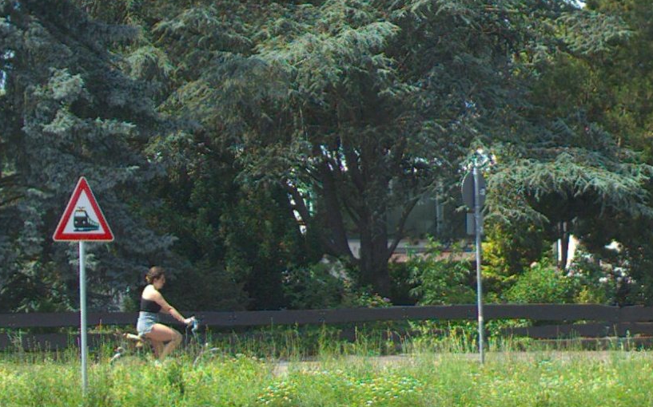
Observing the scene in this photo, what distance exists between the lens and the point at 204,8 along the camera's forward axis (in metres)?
57.3

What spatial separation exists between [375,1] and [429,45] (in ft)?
11.3

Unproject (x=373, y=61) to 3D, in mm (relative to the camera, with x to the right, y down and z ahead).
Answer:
(970, -2881, 56157)

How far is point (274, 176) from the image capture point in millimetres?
55979

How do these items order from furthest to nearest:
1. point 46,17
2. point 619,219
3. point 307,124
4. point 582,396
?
point 619,219
point 307,124
point 46,17
point 582,396

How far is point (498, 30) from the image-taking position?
5819cm

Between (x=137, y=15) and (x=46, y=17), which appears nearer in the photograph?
(x=46, y=17)

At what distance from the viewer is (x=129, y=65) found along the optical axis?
5054 centimetres

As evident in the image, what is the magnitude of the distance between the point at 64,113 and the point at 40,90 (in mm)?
1191

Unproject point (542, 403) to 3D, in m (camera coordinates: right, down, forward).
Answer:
(2.30, 2.12, 29.13)

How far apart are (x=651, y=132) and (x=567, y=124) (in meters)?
1.89

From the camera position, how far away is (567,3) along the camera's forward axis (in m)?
60.5

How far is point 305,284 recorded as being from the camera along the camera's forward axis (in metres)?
56.0

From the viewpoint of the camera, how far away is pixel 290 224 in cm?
5523

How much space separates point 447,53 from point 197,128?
714cm

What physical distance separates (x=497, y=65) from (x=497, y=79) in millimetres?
303

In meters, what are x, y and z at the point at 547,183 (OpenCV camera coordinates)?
(4.37, -0.41, 54.19)

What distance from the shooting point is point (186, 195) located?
56276mm

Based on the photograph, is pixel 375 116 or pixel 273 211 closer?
pixel 273 211

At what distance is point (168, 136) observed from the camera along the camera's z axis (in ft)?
185

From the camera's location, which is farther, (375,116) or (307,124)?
(375,116)

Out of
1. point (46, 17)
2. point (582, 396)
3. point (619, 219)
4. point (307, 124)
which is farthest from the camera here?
point (619, 219)

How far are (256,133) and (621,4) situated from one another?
17117 millimetres
